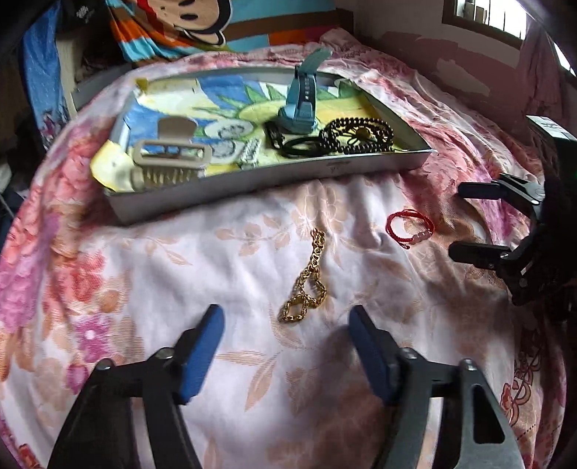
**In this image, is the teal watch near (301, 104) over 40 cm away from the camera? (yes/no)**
no

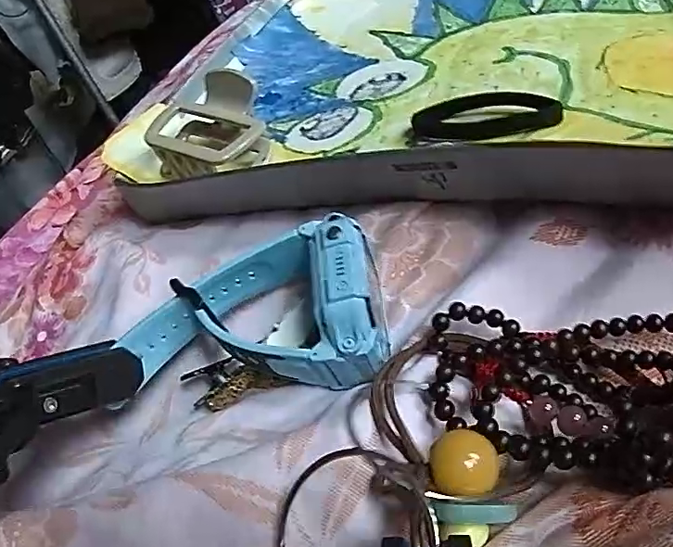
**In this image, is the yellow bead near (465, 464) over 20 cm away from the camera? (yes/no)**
no

